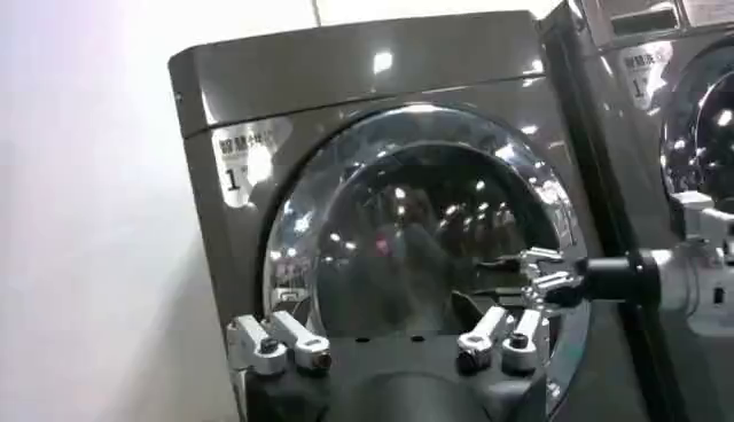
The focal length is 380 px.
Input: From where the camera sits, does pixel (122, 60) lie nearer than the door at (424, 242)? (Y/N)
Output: N.
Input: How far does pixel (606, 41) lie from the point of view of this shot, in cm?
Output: About 71.7 cm.
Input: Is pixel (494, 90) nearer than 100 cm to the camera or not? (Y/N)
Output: Y.
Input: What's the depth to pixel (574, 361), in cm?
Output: About 61.4 cm.
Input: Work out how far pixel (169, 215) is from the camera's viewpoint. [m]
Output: About 1.268 m.
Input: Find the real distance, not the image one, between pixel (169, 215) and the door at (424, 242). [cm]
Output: About 99.6 cm.
